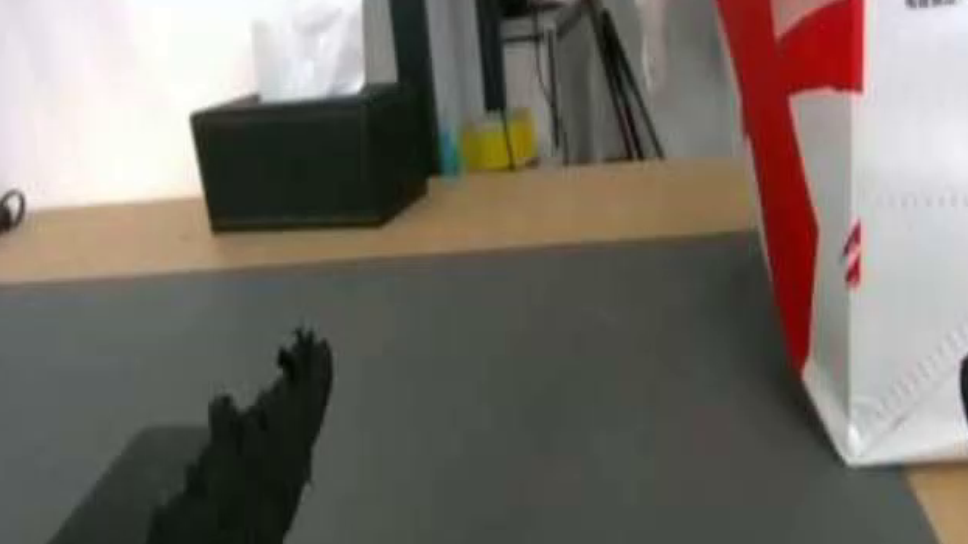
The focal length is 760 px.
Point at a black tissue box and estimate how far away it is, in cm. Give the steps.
Location: (303, 163)
Opposite edges: (200, 171), (432, 149)
Size in pixels = √((432 − 200)² + (171 − 149)²) = 233 px
Physical size ≈ 24.0 cm
Distance = focal length × physical size / size in pixels = 760 × 24.0 / 233 = 78.3 cm
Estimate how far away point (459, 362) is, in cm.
50.0
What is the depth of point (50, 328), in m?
0.61
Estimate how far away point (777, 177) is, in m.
0.38
